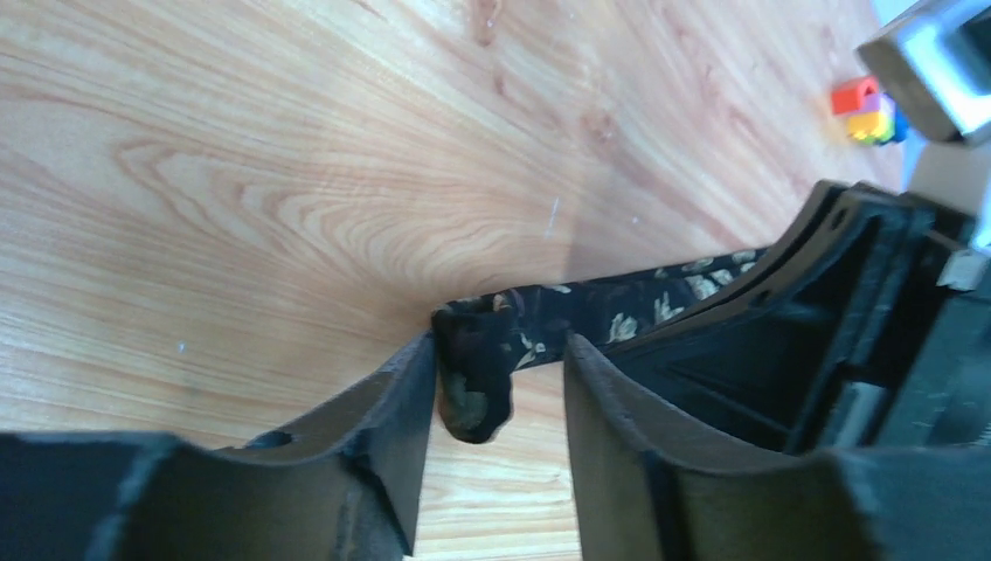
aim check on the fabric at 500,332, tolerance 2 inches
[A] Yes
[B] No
[A] Yes
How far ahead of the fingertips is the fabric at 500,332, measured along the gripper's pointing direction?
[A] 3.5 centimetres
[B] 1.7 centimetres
[B] 1.7 centimetres
